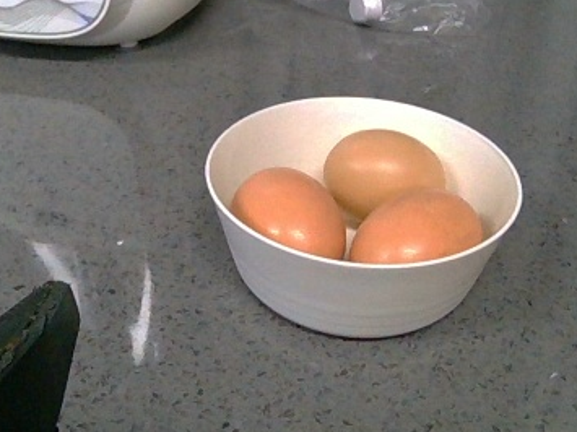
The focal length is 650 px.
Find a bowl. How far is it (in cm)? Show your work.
Position in the image: (330, 296)
Edge pixels: (220, 217), (514, 217)
Size in pixels = 514 − 220 = 294 px
True size ≈ 10.5 cm
Distance from the camera = focal length × true size / size in pixels = 650 × 10.5 / 294 = 23.2 cm
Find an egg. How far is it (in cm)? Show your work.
Position in the image: (280, 202)
Edge pixels: (243, 184), (345, 235)
Size in pixels = √((345 − 243)² + (235 − 184)²) = 114 px
True size ≈ 4.4 cm
Distance from the camera = focal length × true size / size in pixels = 650 × 4.4 / 114 = 25.1 cm
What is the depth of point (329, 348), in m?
0.234
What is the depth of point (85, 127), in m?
0.373
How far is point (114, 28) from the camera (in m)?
0.435
